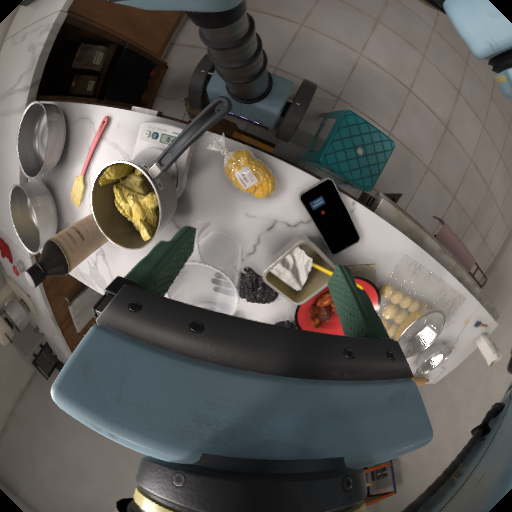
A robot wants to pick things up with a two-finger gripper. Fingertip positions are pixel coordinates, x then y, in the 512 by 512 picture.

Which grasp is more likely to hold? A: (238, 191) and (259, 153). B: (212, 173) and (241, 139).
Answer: A

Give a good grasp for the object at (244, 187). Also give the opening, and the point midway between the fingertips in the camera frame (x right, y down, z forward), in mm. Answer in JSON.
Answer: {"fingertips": [[237, 192], [265, 158]], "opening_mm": 87, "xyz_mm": [-10, -154, 377]}

